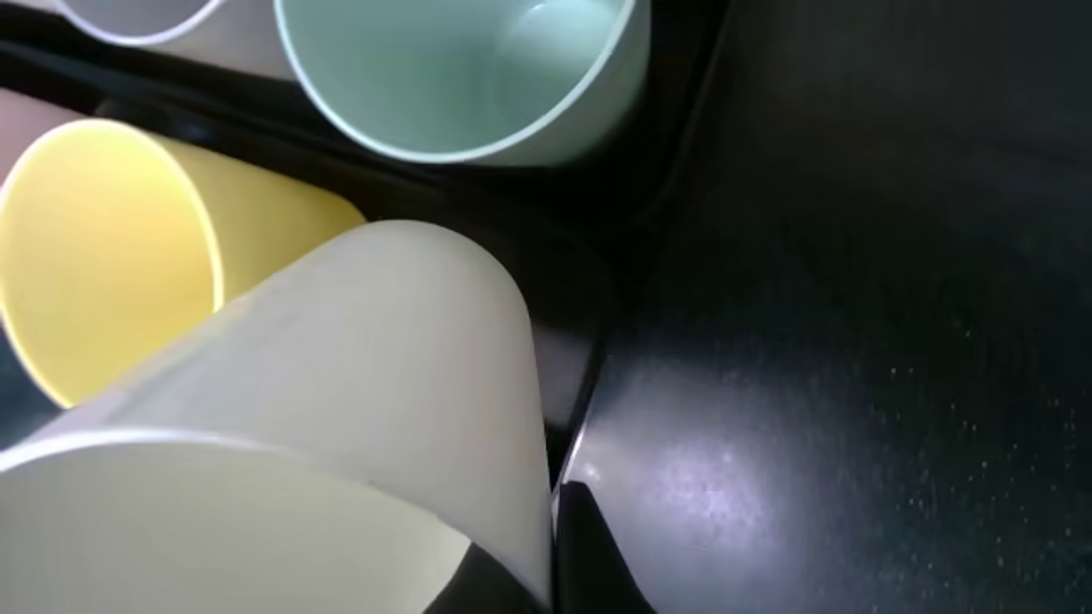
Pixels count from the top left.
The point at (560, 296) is 0.0 centimeters above the table.
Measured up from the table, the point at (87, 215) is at 6.8 centimeters.
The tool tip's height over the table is 8.4 centimeters.
